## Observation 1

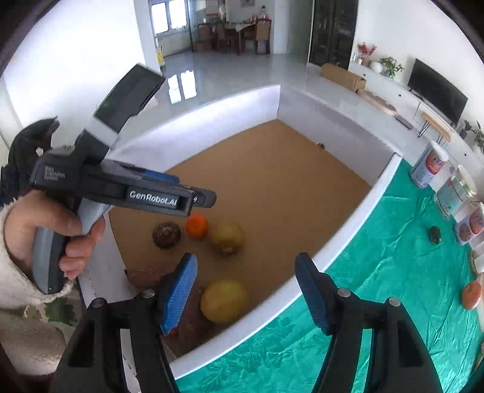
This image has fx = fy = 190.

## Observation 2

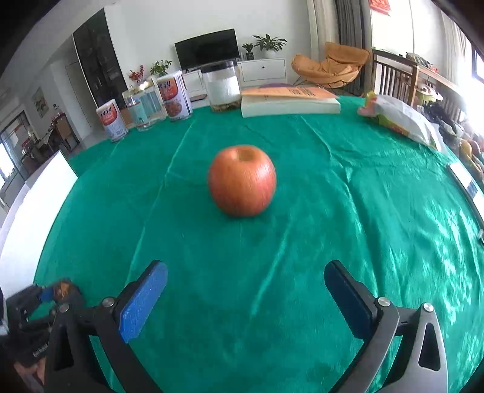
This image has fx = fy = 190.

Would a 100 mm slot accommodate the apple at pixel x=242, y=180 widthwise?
Yes.
